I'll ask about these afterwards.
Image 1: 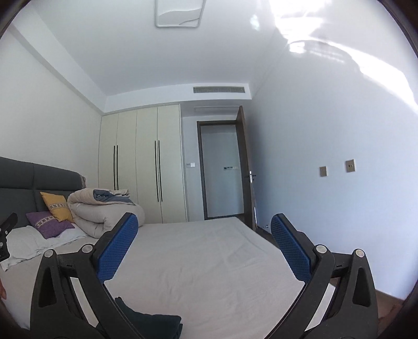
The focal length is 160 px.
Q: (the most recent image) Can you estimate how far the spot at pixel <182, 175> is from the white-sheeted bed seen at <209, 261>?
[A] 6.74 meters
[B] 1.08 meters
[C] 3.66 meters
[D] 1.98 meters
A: [D]
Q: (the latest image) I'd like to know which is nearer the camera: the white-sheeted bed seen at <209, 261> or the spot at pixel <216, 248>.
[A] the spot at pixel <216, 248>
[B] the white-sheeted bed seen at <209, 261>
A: [B]
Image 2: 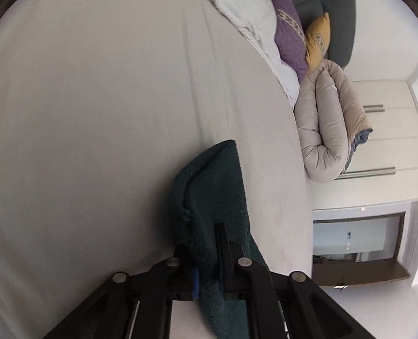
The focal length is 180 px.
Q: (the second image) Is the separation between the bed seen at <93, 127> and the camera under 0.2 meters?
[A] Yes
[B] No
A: [A]
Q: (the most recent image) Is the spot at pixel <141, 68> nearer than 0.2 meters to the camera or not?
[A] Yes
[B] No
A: [A]
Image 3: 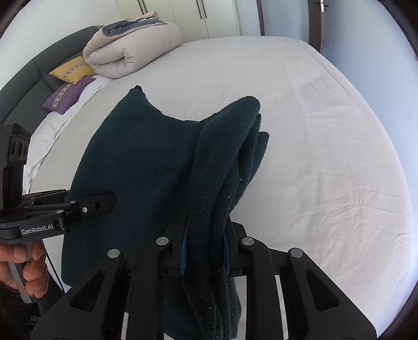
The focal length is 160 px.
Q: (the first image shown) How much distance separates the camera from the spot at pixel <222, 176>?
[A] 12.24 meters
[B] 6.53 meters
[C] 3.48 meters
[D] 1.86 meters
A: [C]
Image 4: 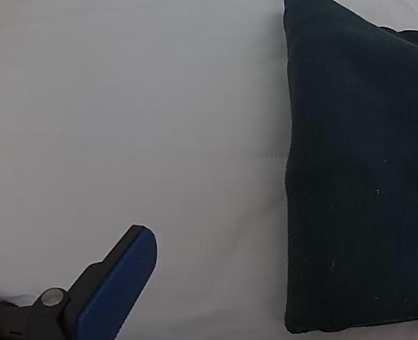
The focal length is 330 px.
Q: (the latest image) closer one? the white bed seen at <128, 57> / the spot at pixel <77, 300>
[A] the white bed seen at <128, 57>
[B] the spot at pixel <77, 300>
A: [B]
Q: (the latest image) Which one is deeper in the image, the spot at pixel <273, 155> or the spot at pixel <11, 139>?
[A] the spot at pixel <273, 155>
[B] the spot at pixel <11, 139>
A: [B]
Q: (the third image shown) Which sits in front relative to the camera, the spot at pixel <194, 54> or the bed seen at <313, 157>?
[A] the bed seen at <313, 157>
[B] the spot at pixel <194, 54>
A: [A]
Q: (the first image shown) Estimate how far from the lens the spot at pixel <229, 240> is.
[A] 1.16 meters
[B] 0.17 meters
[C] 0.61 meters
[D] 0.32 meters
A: [A]
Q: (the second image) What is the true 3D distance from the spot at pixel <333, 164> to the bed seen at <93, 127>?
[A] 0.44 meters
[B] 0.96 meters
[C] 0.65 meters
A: [B]
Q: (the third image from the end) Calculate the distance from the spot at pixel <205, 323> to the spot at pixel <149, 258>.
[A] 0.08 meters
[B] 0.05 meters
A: [A]
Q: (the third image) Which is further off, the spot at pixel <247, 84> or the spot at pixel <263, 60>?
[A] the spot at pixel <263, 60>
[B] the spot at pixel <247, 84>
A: [A]
